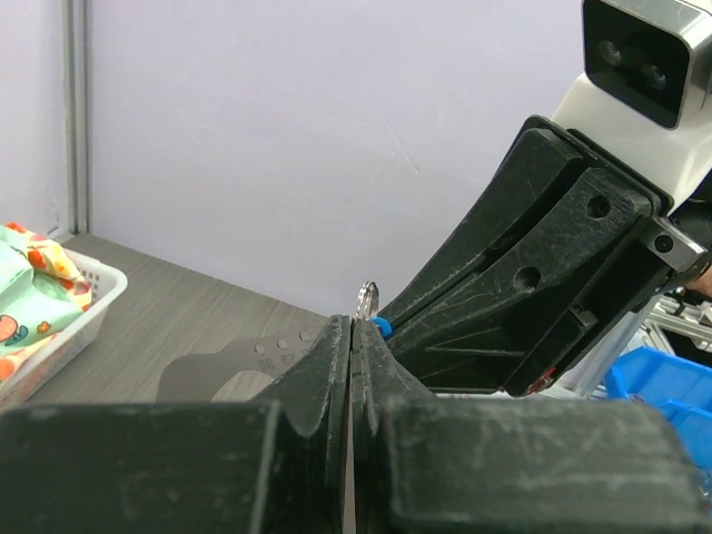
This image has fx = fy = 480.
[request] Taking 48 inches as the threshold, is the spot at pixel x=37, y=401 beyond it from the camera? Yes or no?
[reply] No.
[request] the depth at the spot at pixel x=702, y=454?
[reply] 31.2 inches.
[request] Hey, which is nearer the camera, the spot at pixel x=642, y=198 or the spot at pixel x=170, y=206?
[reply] The spot at pixel x=642, y=198.
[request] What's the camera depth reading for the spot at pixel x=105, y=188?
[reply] 35.8 inches.
